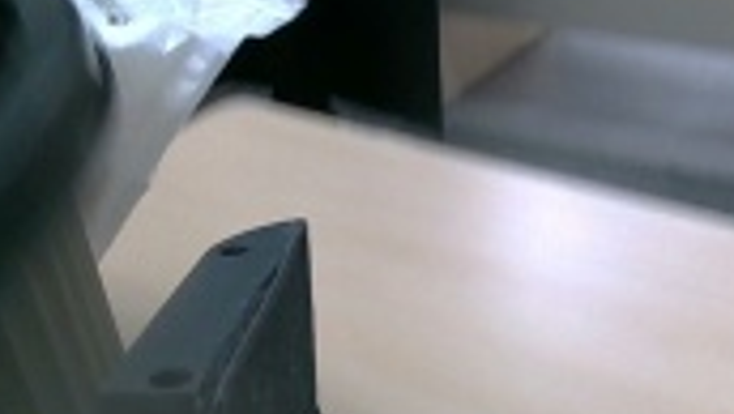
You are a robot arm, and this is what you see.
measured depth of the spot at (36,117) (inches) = 8
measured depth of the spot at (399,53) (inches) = 65
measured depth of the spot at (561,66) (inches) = 87
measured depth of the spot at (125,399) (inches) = 3
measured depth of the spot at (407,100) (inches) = 67
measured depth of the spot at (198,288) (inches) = 3
